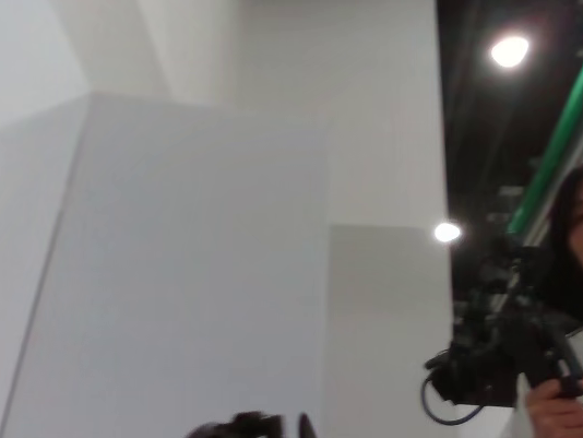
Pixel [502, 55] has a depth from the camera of 3.30 m.
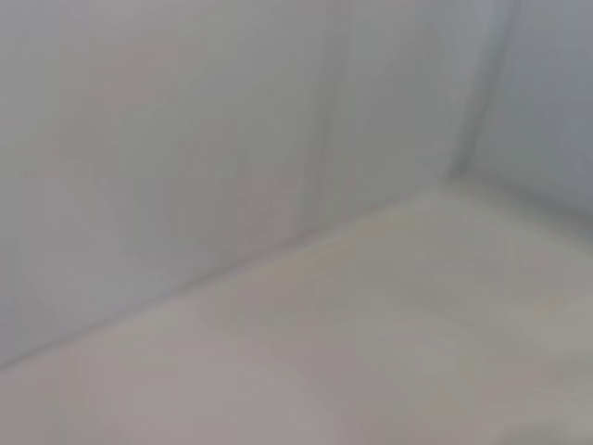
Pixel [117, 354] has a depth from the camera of 0.44 m.
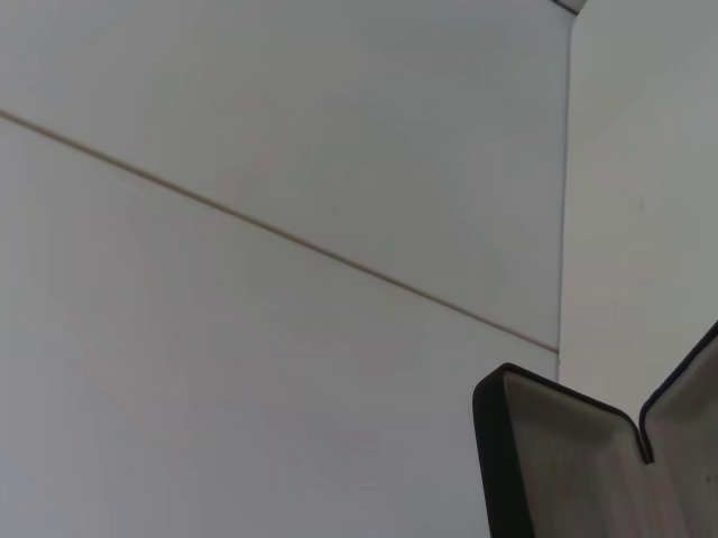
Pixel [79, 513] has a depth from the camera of 0.29 m.
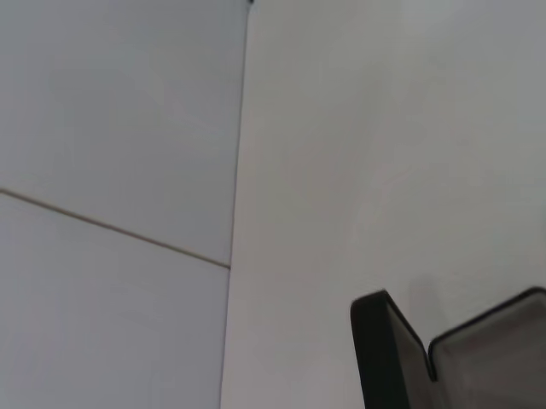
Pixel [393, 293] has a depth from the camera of 0.28 m.
